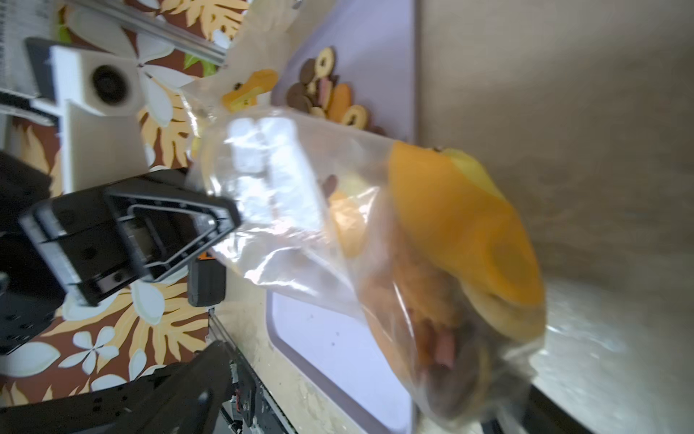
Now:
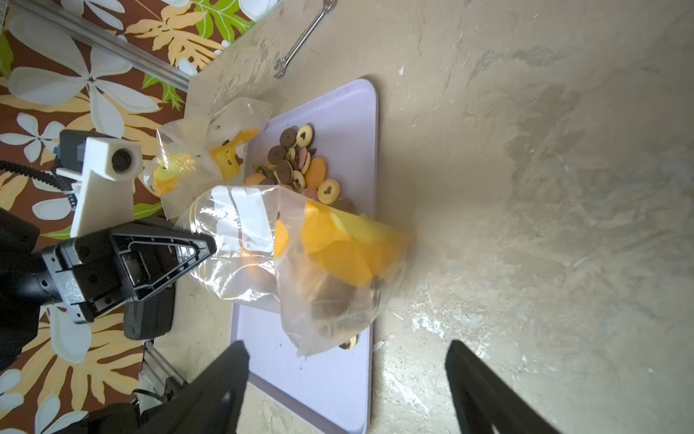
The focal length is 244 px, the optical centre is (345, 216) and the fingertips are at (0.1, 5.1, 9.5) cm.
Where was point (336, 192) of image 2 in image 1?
[363, 120]
